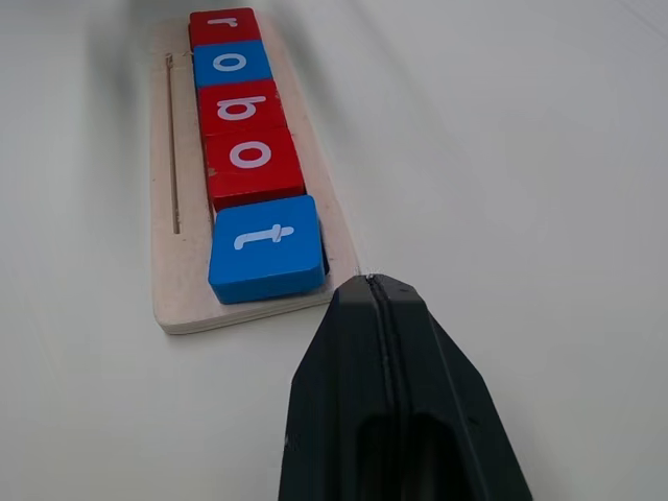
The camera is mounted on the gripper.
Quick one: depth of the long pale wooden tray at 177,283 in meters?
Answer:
0.134 metres.
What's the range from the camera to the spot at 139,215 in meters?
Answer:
0.151 metres.
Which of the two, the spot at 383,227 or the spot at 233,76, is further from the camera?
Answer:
The spot at 233,76.
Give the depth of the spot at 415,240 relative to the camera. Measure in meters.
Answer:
0.148 metres.
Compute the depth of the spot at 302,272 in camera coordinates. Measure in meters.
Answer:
0.119 metres.
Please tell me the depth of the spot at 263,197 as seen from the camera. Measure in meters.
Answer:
0.139 metres.
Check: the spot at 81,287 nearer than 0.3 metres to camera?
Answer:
Yep.
